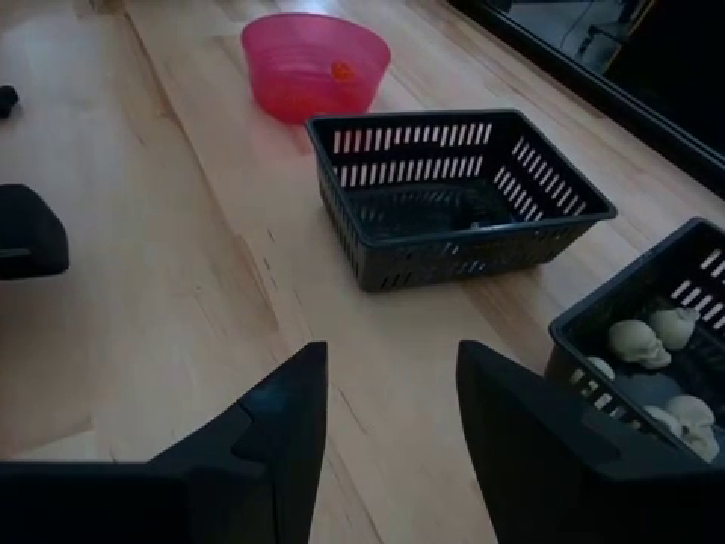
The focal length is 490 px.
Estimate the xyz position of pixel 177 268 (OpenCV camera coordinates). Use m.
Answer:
(-0.102, -0.002, 0.267)

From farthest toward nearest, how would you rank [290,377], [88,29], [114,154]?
[88,29] > [114,154] > [290,377]

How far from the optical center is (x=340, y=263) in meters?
0.29

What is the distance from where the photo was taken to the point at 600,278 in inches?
12.59

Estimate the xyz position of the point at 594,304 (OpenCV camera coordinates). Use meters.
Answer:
(0.107, 0.015, 0.231)

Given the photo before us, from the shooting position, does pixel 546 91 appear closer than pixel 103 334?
No

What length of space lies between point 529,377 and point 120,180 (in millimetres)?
297

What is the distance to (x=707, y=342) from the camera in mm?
292

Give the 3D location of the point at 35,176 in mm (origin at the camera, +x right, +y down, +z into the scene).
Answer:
(-204, -60, 297)

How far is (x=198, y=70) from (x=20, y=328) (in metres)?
0.28

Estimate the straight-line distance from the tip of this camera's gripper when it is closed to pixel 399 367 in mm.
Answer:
143

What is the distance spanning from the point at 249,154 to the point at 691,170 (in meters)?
0.37

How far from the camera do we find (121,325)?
23.7 cm

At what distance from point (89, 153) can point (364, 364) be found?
0.23 metres

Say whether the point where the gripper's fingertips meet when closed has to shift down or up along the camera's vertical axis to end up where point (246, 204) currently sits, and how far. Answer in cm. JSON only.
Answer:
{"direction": "up", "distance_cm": 6.2}

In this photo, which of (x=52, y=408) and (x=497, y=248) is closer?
(x=52, y=408)

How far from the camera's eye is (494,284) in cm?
30.0

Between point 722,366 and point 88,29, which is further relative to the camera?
point 88,29

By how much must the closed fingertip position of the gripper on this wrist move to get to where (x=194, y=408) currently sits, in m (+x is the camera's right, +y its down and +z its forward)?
(-0.081, 0.042, 0.106)

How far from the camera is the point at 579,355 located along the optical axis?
0.21m

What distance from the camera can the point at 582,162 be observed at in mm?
415

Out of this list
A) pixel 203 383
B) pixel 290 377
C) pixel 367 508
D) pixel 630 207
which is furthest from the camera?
pixel 630 207

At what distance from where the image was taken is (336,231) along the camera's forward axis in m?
0.31

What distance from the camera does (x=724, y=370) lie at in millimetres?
280

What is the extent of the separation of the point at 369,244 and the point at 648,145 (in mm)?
356

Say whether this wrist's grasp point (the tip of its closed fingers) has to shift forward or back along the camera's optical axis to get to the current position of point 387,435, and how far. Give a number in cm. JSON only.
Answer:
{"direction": "forward", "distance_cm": 11.3}

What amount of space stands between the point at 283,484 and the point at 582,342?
0.23 m
